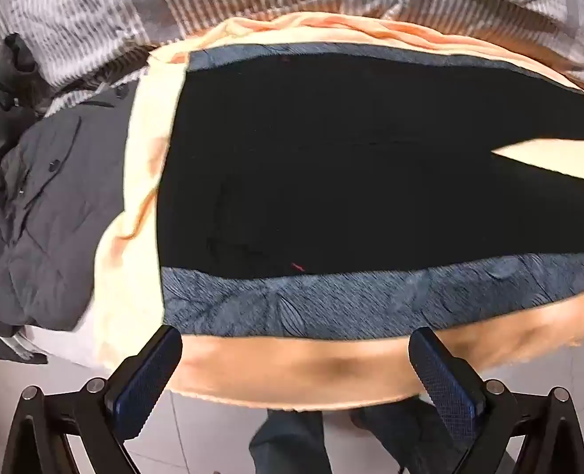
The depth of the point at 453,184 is 9.2 inches.
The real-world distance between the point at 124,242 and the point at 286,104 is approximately 8.8 inches.
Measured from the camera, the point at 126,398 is 2.4 inches away.
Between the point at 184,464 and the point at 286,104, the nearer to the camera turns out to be the point at 286,104.
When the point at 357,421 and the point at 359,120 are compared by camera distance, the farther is the point at 357,421.
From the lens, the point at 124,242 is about 9.7 inches away.
